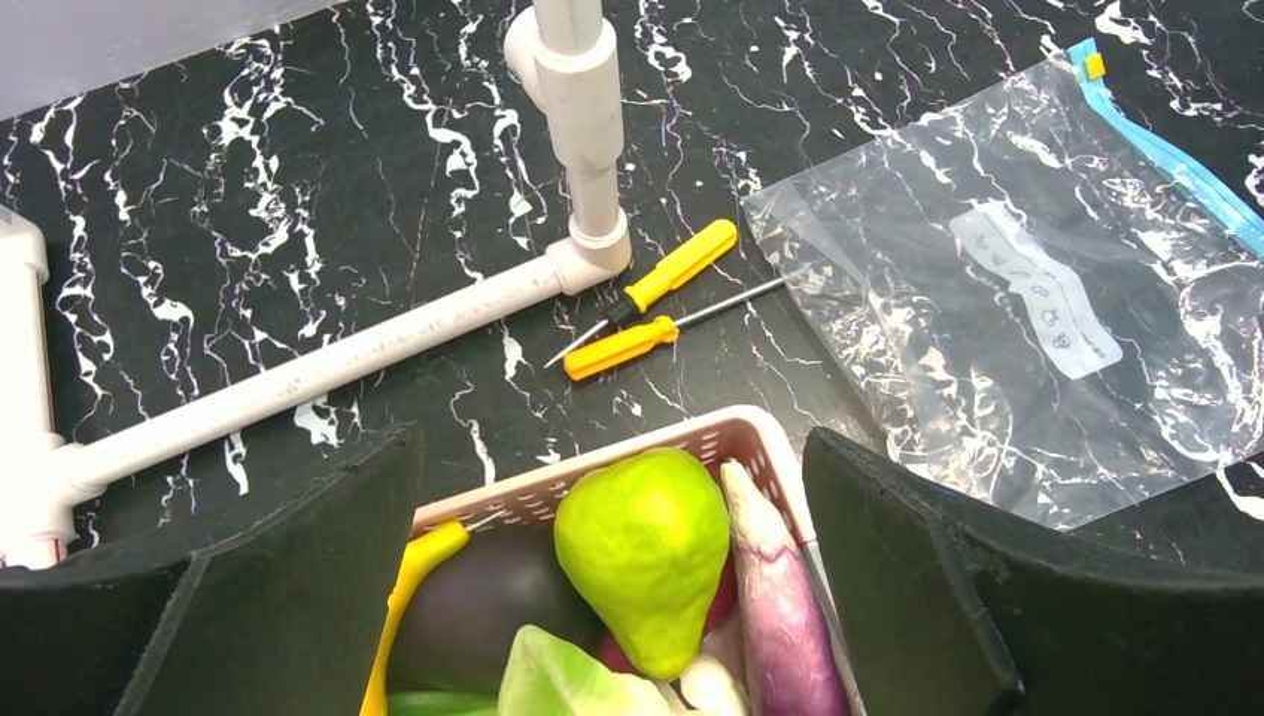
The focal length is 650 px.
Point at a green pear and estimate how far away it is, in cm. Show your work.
Location: (643, 513)
Opposite edges: (597, 470), (706, 616)
Size in pixels = sqrt((706 - 597)^2 + (616 - 470)^2) = 182 px
Physical size ≈ 7.2 cm
Distance from the camera = focal length * physical size / size in pixels = 650 * 7.2 / 182 = 25.7 cm
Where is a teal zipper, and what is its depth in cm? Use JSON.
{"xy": [1173, 163], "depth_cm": 40.3}
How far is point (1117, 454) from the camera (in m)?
0.346
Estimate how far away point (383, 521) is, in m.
0.126
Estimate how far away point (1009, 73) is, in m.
0.444
